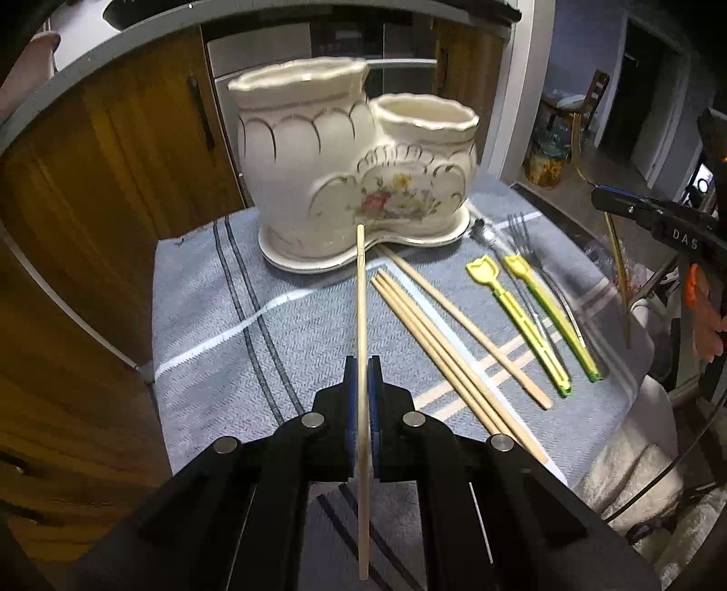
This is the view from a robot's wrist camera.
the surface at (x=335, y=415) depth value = 8cm
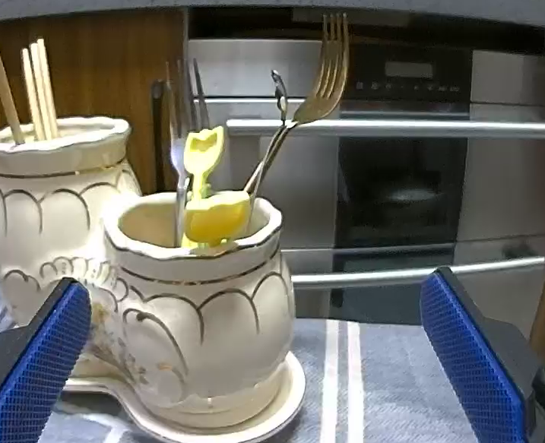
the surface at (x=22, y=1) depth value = 49cm
